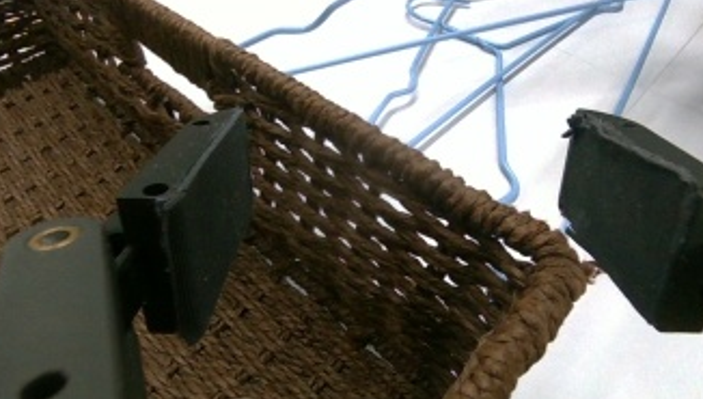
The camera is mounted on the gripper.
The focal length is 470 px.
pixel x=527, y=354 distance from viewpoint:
9.3 centimeters
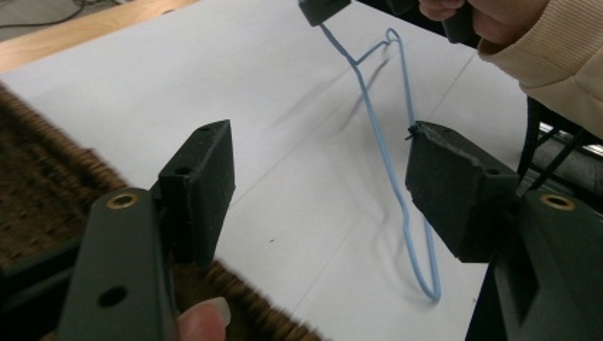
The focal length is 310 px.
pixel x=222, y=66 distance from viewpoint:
38.2 centimeters
